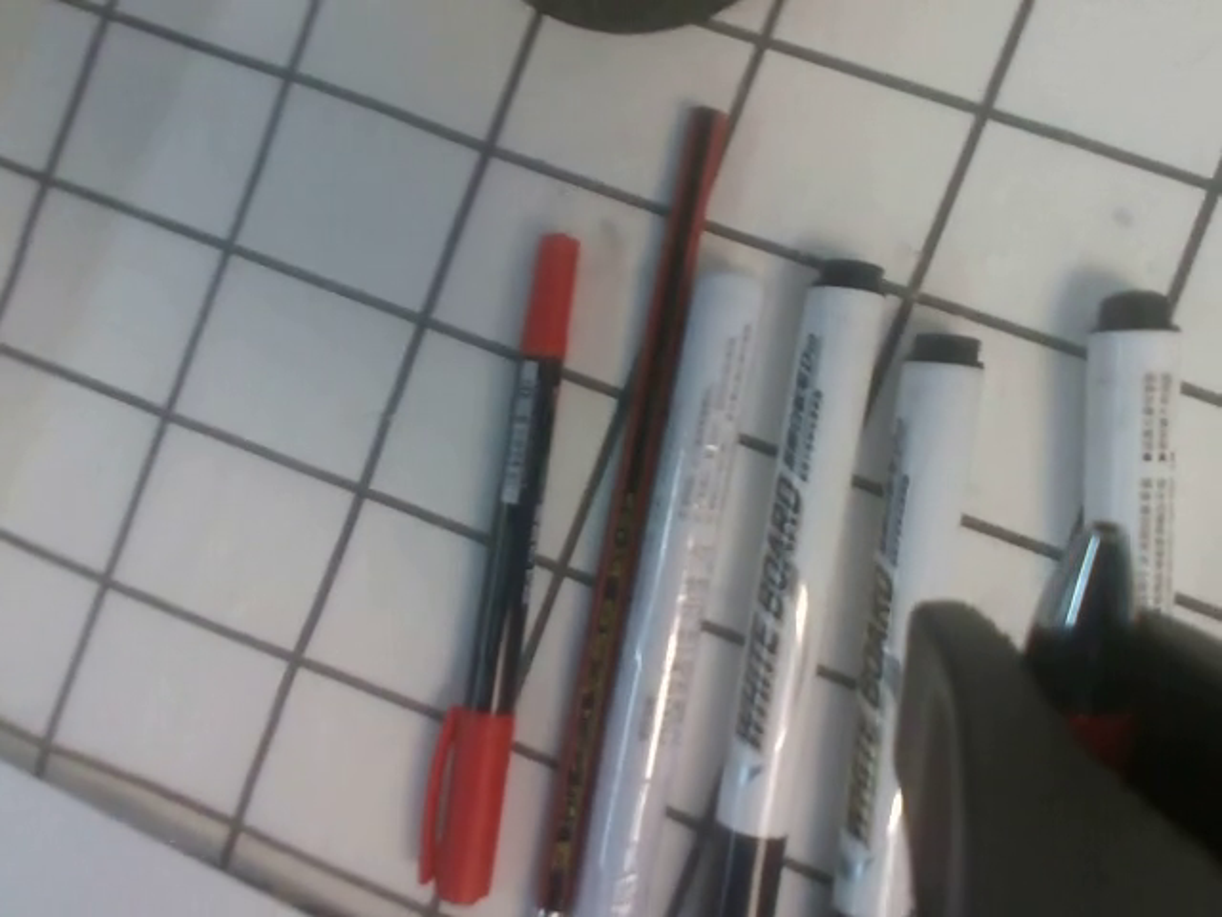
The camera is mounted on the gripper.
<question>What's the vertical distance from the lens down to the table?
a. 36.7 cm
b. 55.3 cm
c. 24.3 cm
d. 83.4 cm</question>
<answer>c</answer>
